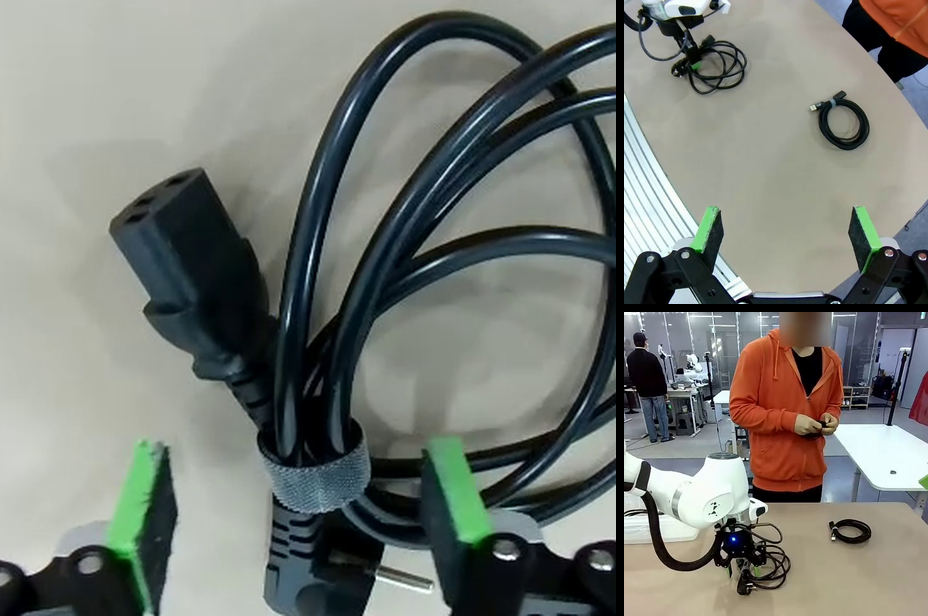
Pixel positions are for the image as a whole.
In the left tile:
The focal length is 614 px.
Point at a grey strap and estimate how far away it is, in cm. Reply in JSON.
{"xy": [314, 471], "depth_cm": 12.9}
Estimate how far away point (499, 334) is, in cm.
15.3
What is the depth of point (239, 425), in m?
0.157
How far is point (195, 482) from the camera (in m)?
0.164
